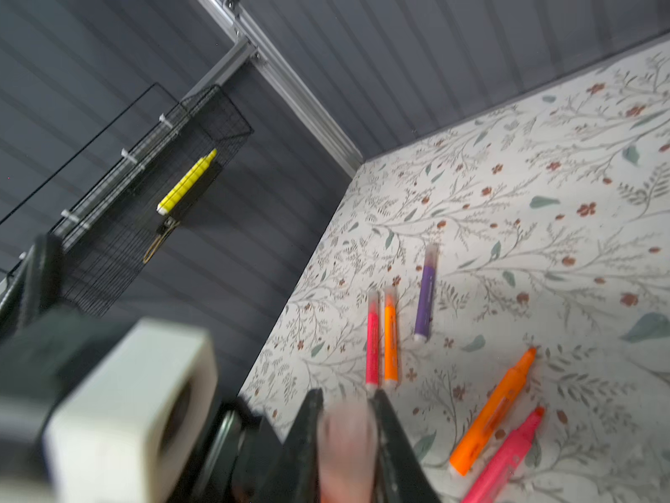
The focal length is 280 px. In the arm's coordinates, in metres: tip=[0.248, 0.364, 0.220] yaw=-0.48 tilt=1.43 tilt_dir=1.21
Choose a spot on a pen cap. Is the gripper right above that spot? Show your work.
Pen cap: pixel (345, 449)
Where the gripper would land: below the image
Offset right in the image ≈ 0.008 m
Offset up in the image ≈ -0.016 m, ignoring height (the point only appears above the landing spot because of the viewpoint)
Image right, in the arm's axes = (cos(yaw), sin(yaw)) = (cos(-0.48), sin(-0.48)) = (0.887, -0.462)
Image up, in the arm's axes = (-sin(yaw), cos(yaw)) = (0.462, 0.887)
Move = offset right · image right + offset up · image up = 0.008 · (0.887, -0.462) + (-0.016) · (0.462, 0.887) = (0.000, -0.018) m
New position = tip + move = (0.248, 0.364) + (0.000, -0.018) = (0.248, 0.346) m
Length of the move = √(0.000² + (-0.018)²) = 0.018 m
Lined up (within 0.02 m)? 0.018 < 0.02, so yes
